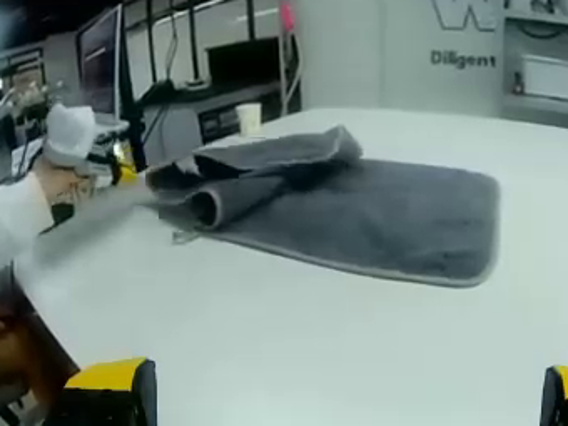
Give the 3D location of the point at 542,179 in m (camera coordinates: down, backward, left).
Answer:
(-0.060, -0.510, -0.458)

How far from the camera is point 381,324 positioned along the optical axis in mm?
283

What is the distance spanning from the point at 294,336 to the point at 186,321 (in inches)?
4.20

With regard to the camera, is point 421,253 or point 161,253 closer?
point 421,253

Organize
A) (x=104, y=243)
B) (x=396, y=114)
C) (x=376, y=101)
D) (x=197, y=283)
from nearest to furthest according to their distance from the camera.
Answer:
(x=197, y=283) → (x=104, y=243) → (x=396, y=114) → (x=376, y=101)

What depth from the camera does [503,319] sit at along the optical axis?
0.836 feet

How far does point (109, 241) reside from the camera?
48.9 centimetres

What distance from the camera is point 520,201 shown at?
449mm

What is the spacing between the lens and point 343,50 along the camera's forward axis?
8.910ft

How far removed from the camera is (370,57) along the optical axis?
2.65 m

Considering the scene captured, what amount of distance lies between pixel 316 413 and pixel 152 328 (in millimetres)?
178

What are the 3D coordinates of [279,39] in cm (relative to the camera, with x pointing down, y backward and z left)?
(-146.2, -274.1, 7.4)

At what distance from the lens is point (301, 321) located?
0.987 feet

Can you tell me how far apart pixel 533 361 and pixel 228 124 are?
2.67 m

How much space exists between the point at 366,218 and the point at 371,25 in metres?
2.65

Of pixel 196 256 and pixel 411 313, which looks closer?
pixel 411 313

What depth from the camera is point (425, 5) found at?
7.484 ft

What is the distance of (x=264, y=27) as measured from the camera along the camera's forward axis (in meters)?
3.57

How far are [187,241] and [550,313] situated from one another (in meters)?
0.43

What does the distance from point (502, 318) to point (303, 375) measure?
0.586ft

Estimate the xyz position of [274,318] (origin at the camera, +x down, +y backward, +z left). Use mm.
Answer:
(94, -309, 10)

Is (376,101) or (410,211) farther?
(376,101)

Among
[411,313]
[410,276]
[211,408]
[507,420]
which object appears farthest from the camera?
[410,276]
